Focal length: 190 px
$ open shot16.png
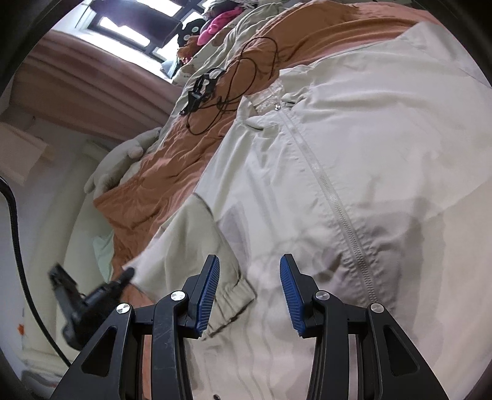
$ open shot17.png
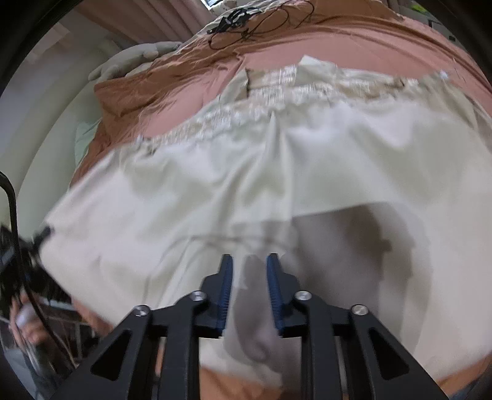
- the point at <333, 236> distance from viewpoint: 12.6 cm
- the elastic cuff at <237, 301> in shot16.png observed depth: 22.8 cm
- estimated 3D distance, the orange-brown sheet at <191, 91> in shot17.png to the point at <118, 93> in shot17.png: 51.3 cm
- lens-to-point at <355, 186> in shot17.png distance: 13.4 cm
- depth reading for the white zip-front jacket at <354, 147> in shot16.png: 19.7 cm
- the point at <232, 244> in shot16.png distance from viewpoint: 28.3 cm
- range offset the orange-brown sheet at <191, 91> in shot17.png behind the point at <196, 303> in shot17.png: 38.1 cm
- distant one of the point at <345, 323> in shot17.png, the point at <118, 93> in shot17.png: the point at <118, 93> in shot17.png
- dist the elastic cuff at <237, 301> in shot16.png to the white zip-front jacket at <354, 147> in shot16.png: 24.5 cm
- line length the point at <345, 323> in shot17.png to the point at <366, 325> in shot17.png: 1.0 cm
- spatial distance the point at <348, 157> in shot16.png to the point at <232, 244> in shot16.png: 20.3 cm
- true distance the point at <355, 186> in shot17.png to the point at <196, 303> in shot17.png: 13.7 cm
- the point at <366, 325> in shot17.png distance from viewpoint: 5.2 cm
